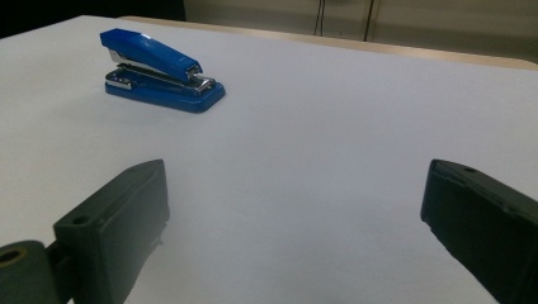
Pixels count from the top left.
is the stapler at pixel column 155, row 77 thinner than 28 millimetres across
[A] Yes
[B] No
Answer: B
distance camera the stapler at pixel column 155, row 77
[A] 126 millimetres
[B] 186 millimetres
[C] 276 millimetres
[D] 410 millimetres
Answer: C
